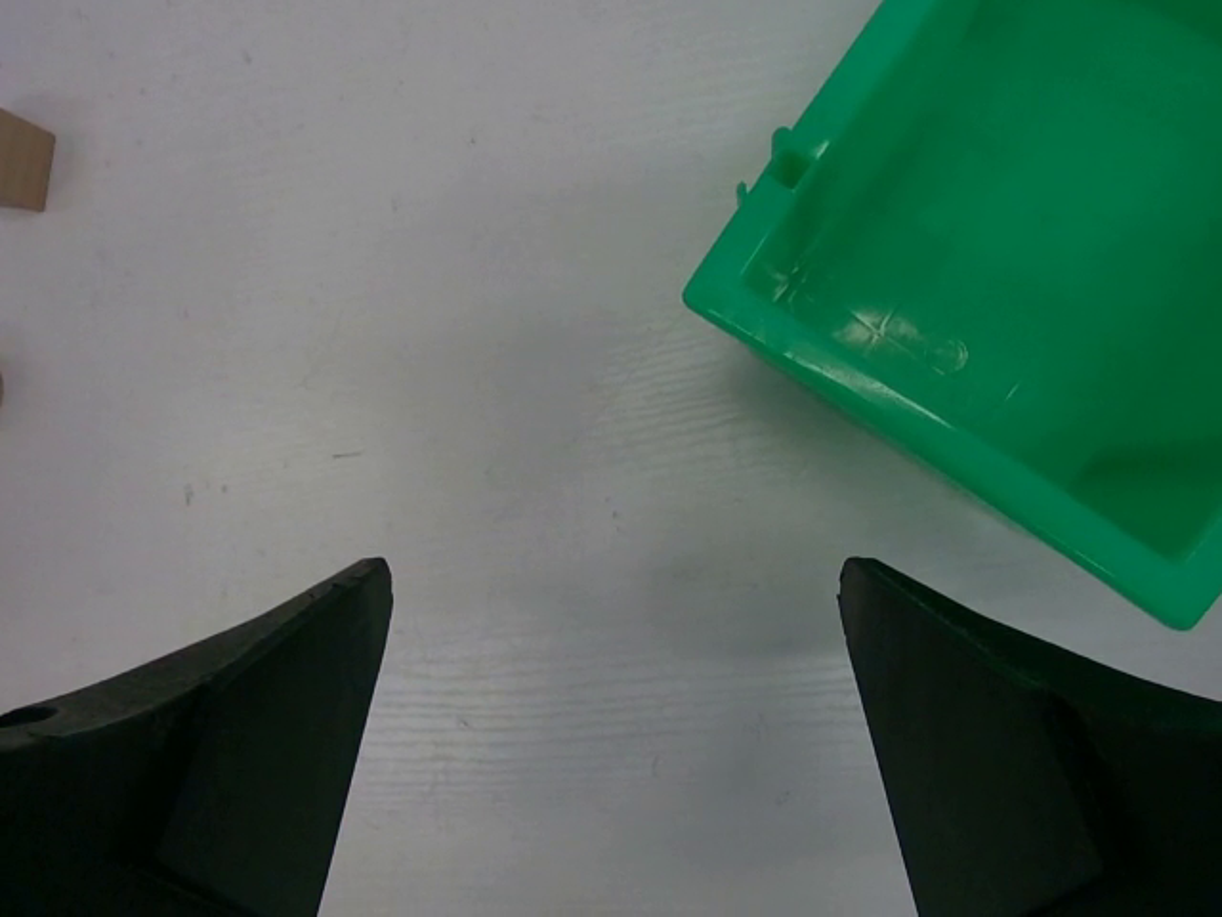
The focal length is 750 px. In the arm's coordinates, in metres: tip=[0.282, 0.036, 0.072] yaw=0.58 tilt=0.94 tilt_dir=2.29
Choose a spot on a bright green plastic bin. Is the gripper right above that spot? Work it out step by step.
Bright green plastic bin: at (974, 249)
Where the gripper would land: (676, 540)
Gap right in the image ≈ 0.090 m
Gap up in the image ≈ 0.086 m
Image right, in the arm's axes = (cos(yaw), sin(yaw)) = (cos(0.58), sin(0.58)) = (0.836, 0.548)
Image up, in the arm's axes = (-sin(yaw), cos(yaw)) = (-0.548, 0.836)
Move = gap right * image right + gap up * image up = 0.090 * (0.836, 0.548) + 0.086 * (-0.548, 0.836) = (0.028, 0.121) m
Target = tip + move = (0.282, 0.036) + (0.028, 0.121) = (0.310, 0.157) m
Distance to move = sqrt(0.028^2 + 0.121^2) = 0.124 m
Lined up (within 0.02 m)? 0.124 >= 0.02, so no
